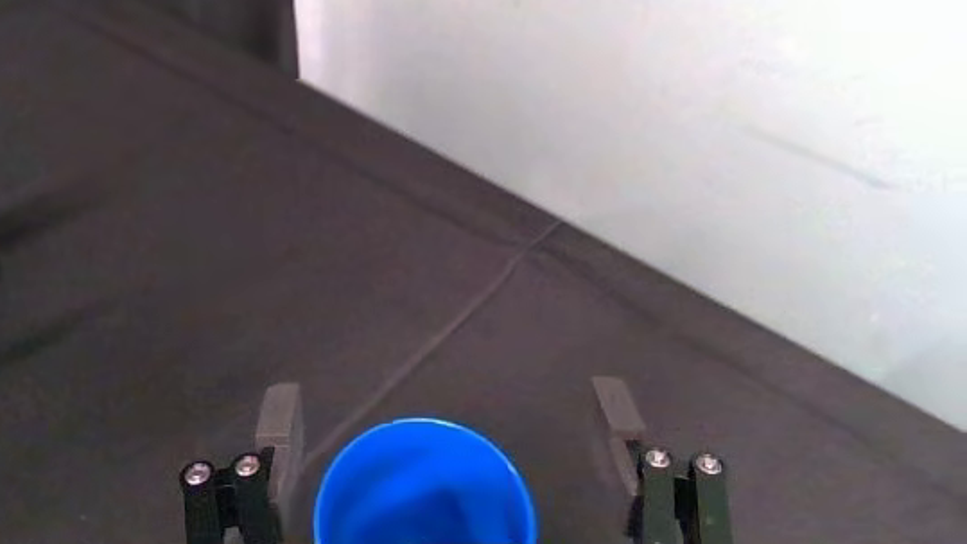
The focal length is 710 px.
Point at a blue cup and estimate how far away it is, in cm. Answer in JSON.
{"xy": [415, 483], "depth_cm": 24.1}
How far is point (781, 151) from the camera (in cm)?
59.5
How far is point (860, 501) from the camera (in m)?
0.302
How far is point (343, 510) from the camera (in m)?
0.225
